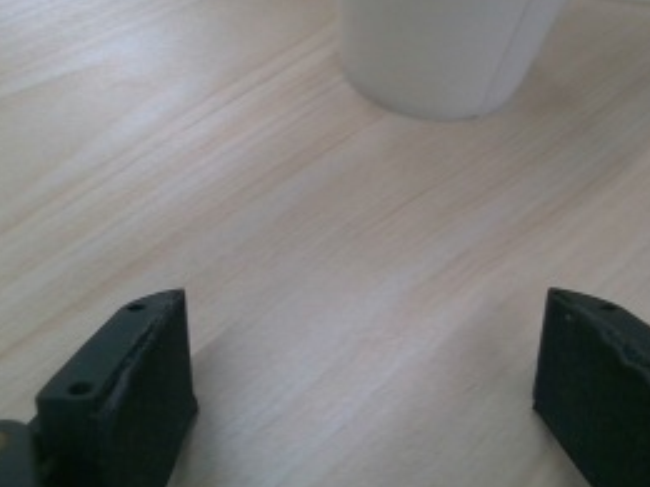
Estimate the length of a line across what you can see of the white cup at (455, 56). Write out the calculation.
Real size ≈ 4.9 cm
Edge pixels: (343, 56), (536, 56)
Size in pixels = 536 − 343 = 193 px
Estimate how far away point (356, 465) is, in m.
0.099
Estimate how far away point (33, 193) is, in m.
0.134
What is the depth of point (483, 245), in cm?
12.4
